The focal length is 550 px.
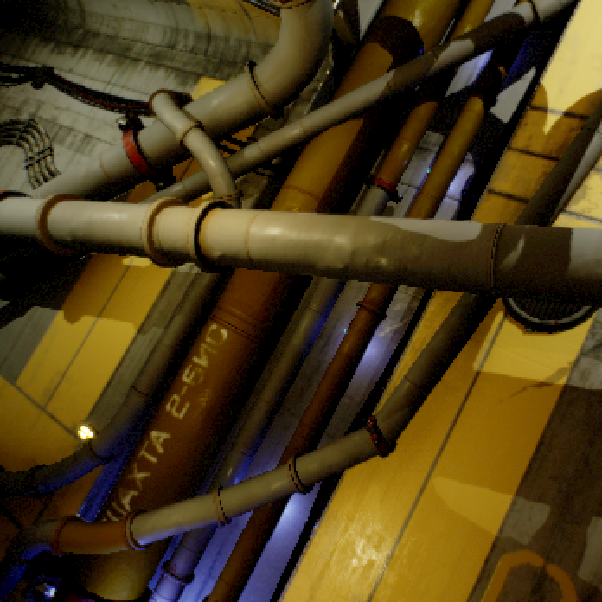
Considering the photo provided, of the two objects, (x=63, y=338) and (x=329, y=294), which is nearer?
(x=329, y=294)

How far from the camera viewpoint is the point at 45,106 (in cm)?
888

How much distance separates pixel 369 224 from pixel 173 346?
8.95ft

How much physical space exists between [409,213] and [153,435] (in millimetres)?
3274

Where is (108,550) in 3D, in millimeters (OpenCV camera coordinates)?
(-1590, 2106, 4951)

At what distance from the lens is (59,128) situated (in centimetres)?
851

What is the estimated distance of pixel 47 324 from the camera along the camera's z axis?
7.20 m

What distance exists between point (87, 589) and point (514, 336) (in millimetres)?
4447

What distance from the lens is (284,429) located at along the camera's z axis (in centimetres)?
569

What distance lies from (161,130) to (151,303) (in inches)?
75.2

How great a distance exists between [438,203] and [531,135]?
3.48ft

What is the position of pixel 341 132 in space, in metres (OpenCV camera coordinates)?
(0.45, -1.75, 5.69)

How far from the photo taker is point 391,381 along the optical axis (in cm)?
482

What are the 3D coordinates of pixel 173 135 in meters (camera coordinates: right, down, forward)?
(-1.34, -1.80, 6.21)

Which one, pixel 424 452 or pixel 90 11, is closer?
pixel 424 452

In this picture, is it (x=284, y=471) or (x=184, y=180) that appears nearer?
(x=284, y=471)

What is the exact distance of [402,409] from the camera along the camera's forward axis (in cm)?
428

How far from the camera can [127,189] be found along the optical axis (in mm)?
6748

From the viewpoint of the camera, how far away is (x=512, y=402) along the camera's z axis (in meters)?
4.27

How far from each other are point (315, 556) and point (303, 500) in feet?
2.38

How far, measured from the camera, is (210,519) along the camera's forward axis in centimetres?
472

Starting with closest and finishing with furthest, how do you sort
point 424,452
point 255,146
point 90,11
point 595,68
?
point 424,452 → point 595,68 → point 255,146 → point 90,11

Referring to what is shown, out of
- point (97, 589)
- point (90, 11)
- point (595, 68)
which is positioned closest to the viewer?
point (595, 68)
